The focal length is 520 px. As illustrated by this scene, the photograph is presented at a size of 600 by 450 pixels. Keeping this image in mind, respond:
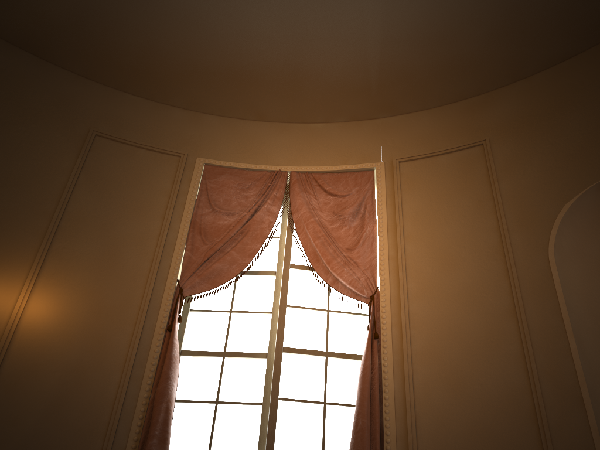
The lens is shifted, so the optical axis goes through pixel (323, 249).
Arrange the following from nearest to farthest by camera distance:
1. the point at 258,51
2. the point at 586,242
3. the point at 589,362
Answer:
the point at 589,362
the point at 586,242
the point at 258,51

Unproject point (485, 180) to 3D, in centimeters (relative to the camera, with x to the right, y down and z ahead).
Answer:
(110, -47, 353)

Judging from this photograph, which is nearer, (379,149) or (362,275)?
(362,275)

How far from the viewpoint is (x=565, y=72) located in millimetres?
3665

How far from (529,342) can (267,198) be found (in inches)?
80.1

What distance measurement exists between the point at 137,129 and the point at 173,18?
0.87m

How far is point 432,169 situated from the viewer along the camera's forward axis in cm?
376

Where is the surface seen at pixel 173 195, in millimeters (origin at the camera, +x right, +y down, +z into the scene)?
(-1069, -381, 3697)

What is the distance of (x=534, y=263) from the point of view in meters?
3.05

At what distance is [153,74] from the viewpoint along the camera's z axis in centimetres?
395

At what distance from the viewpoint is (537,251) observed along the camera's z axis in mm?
3085

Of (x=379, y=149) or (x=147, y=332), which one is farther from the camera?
(x=379, y=149)

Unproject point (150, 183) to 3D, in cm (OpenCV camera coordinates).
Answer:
(-124, -47, 372)

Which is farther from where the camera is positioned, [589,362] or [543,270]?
[543,270]

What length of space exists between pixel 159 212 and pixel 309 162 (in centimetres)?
119

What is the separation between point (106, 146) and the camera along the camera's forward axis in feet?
12.3

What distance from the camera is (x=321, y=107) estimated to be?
4.15 m

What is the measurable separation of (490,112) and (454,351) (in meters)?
1.90

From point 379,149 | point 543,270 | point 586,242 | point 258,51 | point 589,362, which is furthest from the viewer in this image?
point 379,149

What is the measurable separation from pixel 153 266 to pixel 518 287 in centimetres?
225

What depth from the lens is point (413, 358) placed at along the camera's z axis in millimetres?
3000

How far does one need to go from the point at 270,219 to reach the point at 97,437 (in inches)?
68.9

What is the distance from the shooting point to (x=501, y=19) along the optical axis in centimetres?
348
